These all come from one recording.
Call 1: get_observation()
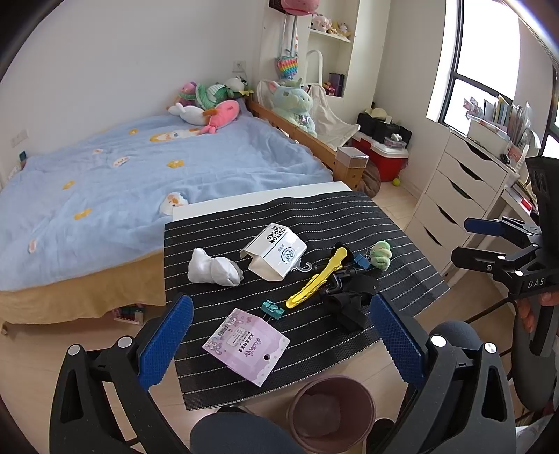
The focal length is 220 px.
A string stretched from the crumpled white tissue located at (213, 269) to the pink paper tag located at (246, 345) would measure 0.100m.
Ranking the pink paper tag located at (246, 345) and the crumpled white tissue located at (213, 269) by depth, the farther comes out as the crumpled white tissue.
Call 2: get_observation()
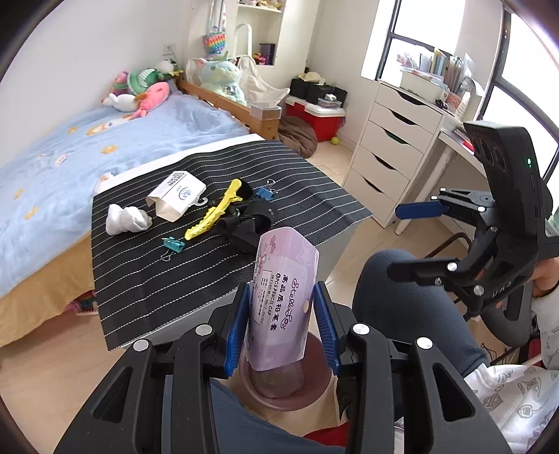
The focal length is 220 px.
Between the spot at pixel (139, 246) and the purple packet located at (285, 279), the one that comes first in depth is the purple packet located at (285, 279).
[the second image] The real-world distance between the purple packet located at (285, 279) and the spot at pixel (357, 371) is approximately 0.050m.
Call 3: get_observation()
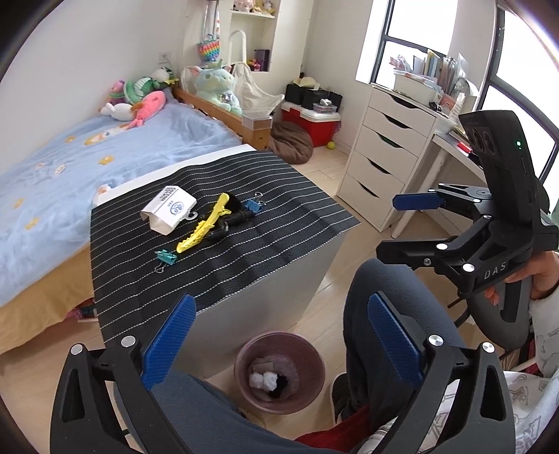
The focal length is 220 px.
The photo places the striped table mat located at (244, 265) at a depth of 0.275m.
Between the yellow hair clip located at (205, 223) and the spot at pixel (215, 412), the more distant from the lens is the yellow hair clip located at (205, 223).
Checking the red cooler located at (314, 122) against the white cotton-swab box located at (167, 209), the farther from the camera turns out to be the red cooler.
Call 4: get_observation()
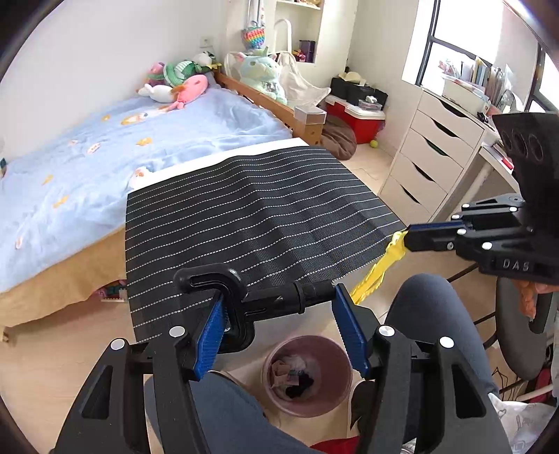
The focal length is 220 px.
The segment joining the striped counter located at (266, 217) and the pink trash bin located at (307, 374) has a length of 0.524m.
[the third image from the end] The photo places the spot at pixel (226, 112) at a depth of 0.613m.
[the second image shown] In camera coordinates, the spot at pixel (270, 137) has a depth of 0.557m.
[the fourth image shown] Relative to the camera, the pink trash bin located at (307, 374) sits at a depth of 0.559m.
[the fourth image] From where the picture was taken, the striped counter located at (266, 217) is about 0.312m away.
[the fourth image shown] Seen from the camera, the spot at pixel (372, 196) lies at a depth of 0.375m.
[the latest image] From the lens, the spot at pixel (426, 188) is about 0.837m away.
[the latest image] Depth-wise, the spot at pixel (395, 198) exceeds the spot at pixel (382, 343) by 0.976m.
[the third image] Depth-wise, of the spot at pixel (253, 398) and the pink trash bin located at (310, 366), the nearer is the spot at pixel (253, 398).
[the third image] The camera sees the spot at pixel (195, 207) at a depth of 0.336m.
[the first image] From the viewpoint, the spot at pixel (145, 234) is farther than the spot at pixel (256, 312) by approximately 0.174m.
